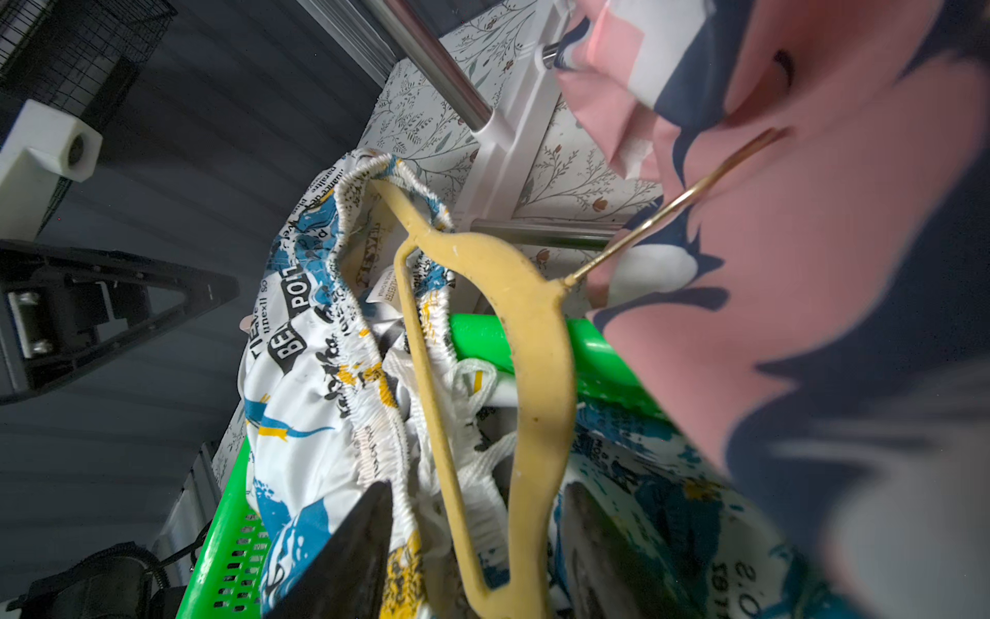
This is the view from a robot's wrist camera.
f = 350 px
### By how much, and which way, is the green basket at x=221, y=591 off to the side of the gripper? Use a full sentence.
Compared with the fingertips, the green basket at x=221, y=591 sits off to the side by 17.5 cm to the left.

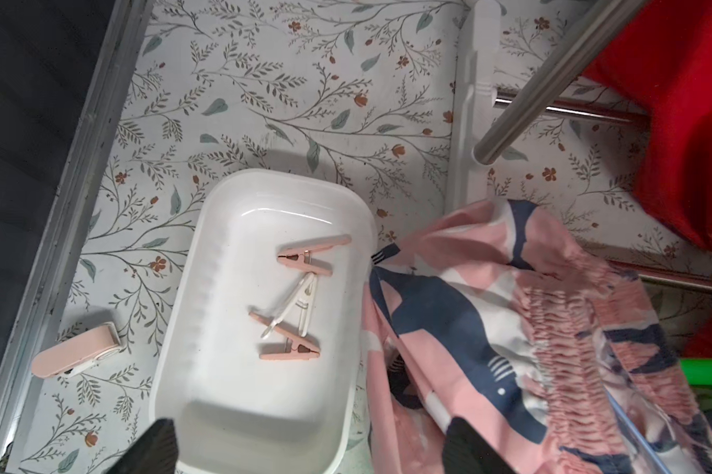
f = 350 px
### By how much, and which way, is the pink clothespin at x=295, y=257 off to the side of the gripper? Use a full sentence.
Compared with the fingertips, the pink clothespin at x=295, y=257 sits off to the side by 1.2 cm to the left.

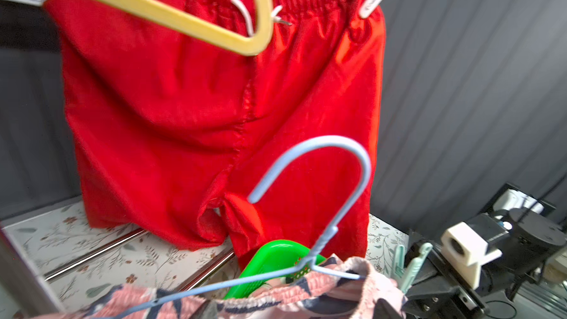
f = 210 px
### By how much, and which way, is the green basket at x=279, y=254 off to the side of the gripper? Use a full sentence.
Compared with the fingertips, the green basket at x=279, y=254 sits off to the side by 2.6 cm to the left.

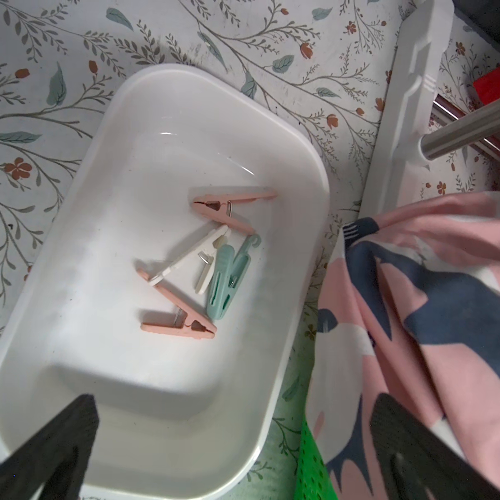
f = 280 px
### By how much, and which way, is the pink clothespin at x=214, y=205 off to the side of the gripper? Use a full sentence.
Compared with the fingertips, the pink clothespin at x=214, y=205 sits off to the side by 1.5 cm to the left.

